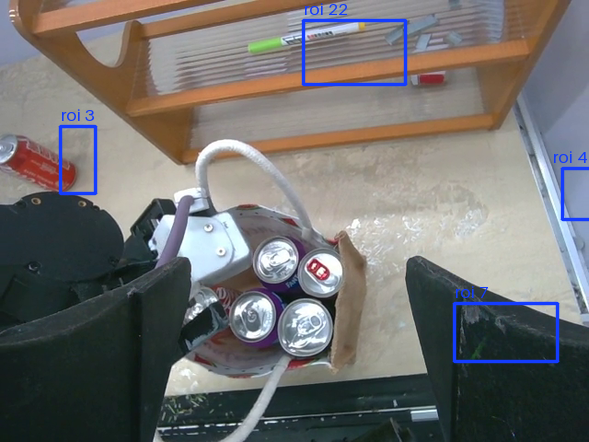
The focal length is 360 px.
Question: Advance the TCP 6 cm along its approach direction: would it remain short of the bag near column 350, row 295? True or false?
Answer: true

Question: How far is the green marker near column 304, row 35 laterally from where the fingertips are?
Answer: Taken left-right from the claw, the green marker near column 304, row 35 is located 0.6 cm right.

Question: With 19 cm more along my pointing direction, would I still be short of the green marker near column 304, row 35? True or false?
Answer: true

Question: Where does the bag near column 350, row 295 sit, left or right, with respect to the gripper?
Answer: The lateral correction needed for the bag near column 350, row 295 is to the right.

